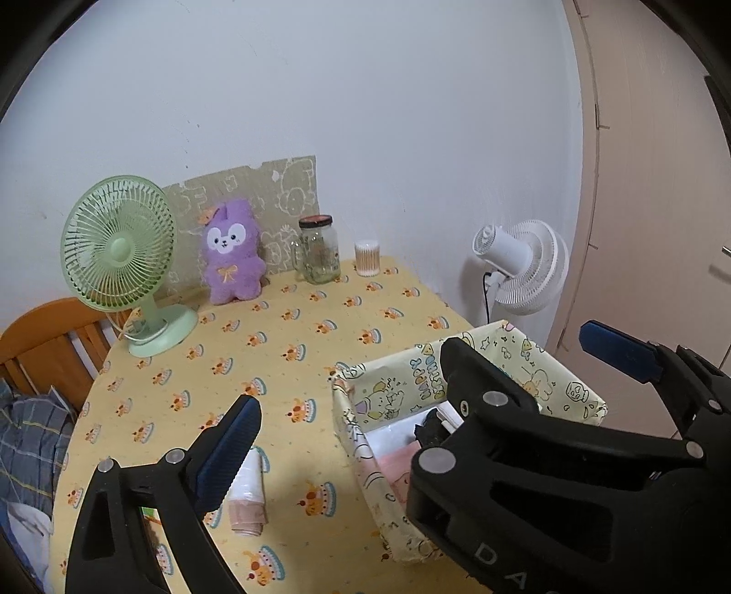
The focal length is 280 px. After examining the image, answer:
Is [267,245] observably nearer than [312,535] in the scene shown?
No

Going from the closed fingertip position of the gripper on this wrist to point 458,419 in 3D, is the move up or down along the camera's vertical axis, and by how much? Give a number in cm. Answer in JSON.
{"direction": "down", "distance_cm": 5.3}

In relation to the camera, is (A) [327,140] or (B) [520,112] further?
(B) [520,112]

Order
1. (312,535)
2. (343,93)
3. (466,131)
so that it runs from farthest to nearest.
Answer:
1. (466,131)
2. (343,93)
3. (312,535)

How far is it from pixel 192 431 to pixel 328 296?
0.358 metres

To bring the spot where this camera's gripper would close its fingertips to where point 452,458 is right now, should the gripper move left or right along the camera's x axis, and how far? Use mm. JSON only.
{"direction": "right", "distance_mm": 17}

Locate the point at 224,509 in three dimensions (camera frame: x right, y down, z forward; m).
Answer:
(-0.140, 0.184, 0.200)

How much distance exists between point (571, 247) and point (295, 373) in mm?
1213

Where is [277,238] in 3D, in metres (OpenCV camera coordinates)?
(-0.218, -0.194, 0.631)

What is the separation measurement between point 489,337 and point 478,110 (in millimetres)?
739

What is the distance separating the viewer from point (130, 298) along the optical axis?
13.01 inches

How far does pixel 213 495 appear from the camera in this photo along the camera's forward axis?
0.065 m

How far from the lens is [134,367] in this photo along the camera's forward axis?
1.225 feet

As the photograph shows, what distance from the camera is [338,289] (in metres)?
0.573

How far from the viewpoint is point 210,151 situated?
0.469 metres

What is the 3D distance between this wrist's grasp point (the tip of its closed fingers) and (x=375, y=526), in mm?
158

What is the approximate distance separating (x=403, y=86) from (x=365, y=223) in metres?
0.393

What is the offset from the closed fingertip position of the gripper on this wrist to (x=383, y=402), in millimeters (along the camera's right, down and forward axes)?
(14, 42, 123)

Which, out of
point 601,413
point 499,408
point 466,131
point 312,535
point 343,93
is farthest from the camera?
point 466,131

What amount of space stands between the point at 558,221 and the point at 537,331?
53.9 centimetres

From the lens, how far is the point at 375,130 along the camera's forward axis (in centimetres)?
57.2

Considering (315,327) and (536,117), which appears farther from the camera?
(536,117)

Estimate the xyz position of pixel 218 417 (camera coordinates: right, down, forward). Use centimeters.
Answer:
(-18.7, 12.2, 30.0)

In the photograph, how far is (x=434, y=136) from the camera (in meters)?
0.620

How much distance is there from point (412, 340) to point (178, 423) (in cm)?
35.5

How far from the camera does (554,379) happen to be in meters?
0.215

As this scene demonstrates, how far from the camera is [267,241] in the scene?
62.5 centimetres
